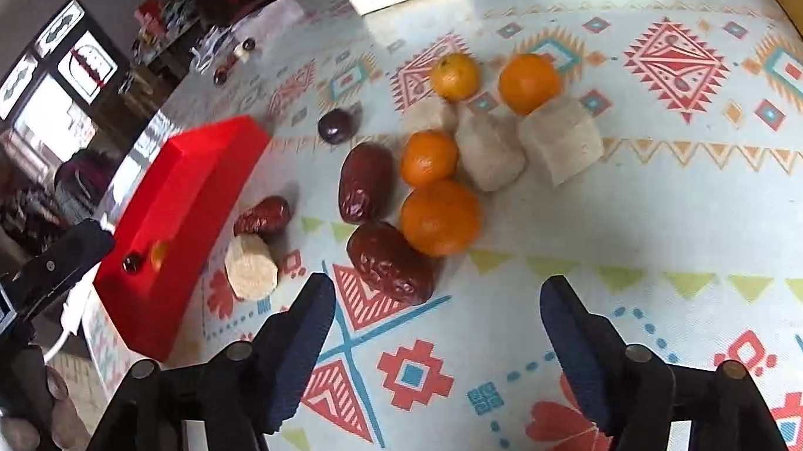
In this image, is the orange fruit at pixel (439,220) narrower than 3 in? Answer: Yes.
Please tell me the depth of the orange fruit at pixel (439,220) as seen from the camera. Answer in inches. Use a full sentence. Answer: Judging by eye, the orange fruit at pixel (439,220) is 6.1 in from the camera.
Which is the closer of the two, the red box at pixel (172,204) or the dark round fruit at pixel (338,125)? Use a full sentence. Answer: For the red box at pixel (172,204) versus the dark round fruit at pixel (338,125), closer to the camera is the dark round fruit.
